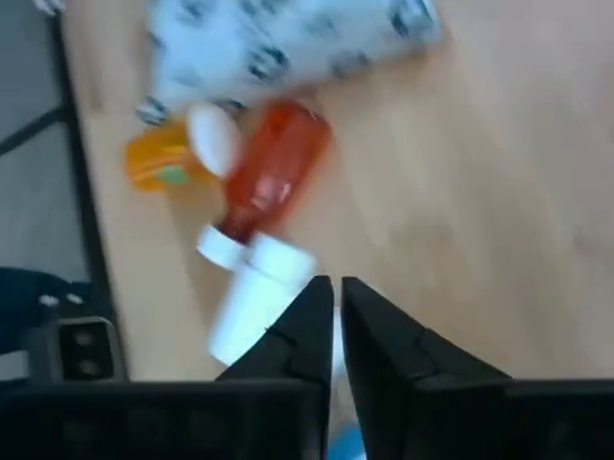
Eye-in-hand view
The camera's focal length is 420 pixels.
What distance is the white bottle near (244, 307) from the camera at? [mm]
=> 210 millimeters
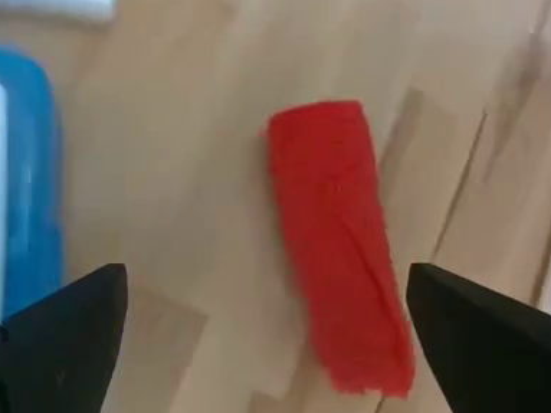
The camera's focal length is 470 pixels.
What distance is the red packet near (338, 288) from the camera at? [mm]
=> 186 millimeters
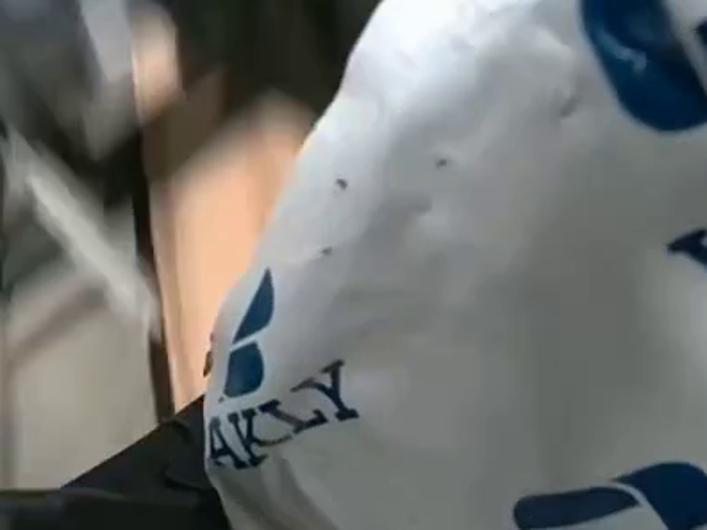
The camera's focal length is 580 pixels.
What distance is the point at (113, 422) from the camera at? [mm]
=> 441 millimeters
